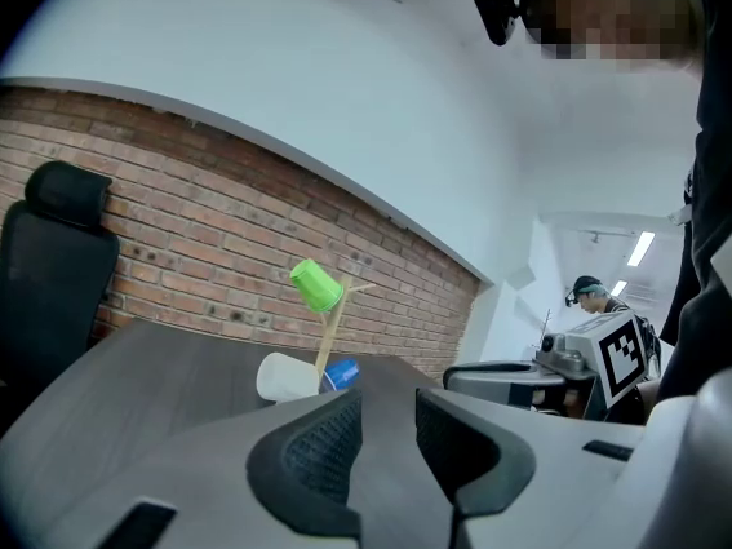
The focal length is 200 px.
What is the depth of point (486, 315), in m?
1.483
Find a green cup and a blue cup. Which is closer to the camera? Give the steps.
Green cup: pixel (319, 290), depth ≈ 32.2 cm
Blue cup: pixel (340, 375), depth ≈ 40.6 cm
Compare the depths: 32.2 < 40.6
Closer to the camera: green cup
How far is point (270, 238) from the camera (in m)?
0.635
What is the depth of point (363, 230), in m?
0.857
